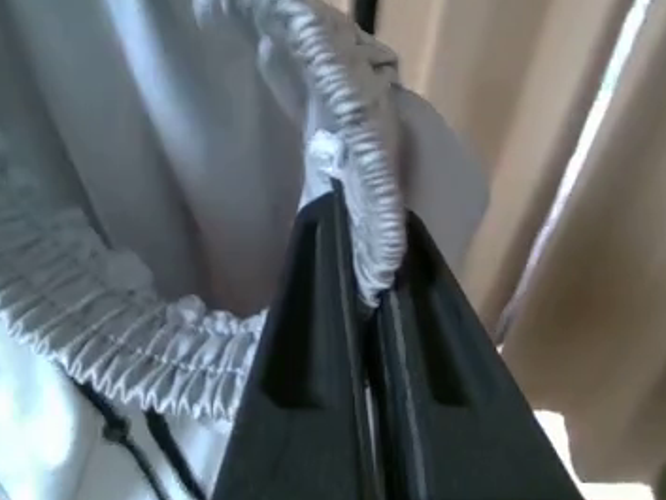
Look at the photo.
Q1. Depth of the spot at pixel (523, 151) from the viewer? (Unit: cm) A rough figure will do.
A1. The spot at pixel (523, 151) sits about 81 centimeters away.

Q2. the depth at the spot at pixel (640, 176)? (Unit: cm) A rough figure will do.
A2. Maybe 71 centimeters.

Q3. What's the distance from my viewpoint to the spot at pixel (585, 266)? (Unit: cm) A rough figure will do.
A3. Around 86 centimeters.

